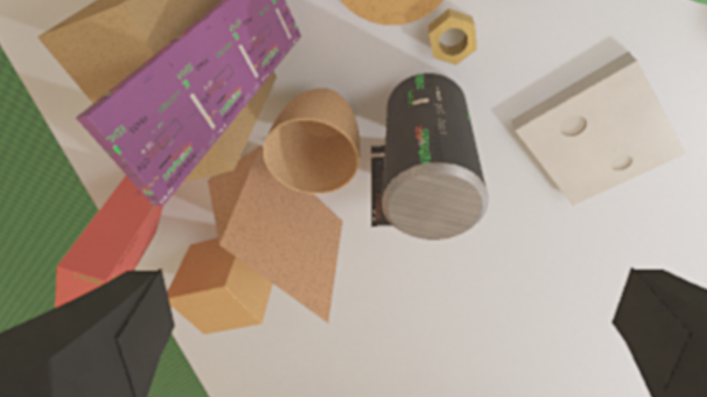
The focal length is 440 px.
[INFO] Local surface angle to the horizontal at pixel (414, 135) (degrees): 90
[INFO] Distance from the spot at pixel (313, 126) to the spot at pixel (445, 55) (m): 0.127
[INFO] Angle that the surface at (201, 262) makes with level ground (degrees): 90
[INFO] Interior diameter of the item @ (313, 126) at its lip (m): 0.068
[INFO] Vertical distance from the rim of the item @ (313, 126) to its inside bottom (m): 0.061
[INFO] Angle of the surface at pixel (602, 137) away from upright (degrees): 90
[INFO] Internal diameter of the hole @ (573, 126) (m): 0.021
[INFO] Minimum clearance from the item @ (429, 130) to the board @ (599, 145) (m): 0.040
